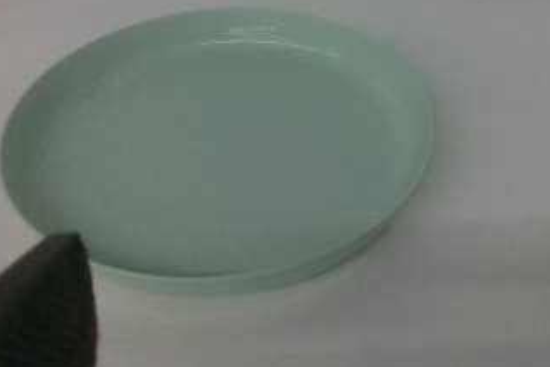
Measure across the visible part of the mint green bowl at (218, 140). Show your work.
Physical size ≈ 17.5 cm
Opposite edges: (0, 151), (428, 151)
Size in pixels = 428 - 0 = 428 px
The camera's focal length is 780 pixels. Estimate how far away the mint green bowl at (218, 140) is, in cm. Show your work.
Distance from the camera = focal length * physical size / size in pixels = 780 * 17.5 / 428 = 31.9 cm
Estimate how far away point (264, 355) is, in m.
0.255
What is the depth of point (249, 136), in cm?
34.7
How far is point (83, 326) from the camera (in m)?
0.112
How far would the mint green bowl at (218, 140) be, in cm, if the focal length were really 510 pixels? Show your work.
Distance from the camera = focal length * physical size / size in pixels = 510 * 17.5 / 428 = 20.9 cm
